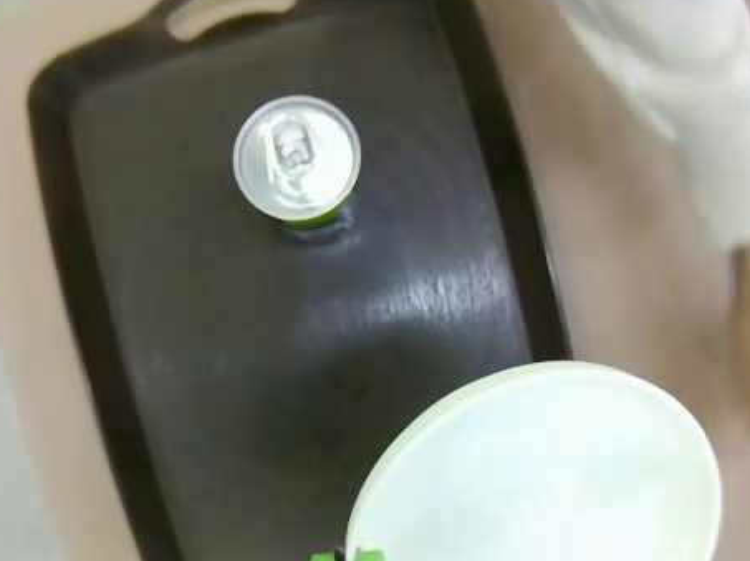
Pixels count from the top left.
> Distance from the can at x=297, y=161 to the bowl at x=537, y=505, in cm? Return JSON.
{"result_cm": 16}
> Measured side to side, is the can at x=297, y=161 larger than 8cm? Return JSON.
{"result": false}
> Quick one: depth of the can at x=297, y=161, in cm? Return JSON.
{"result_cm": 23}
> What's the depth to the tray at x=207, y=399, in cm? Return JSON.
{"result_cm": 36}
